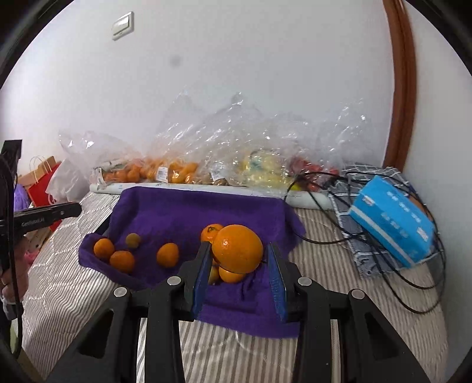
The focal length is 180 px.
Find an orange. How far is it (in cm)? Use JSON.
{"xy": [236, 247], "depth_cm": 10.6}
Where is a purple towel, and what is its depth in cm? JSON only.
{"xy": [162, 216], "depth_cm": 34.0}
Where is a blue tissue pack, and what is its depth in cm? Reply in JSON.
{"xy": [380, 208], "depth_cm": 20.7}
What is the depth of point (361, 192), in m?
0.23
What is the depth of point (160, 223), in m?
0.32
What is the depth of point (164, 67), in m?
0.36
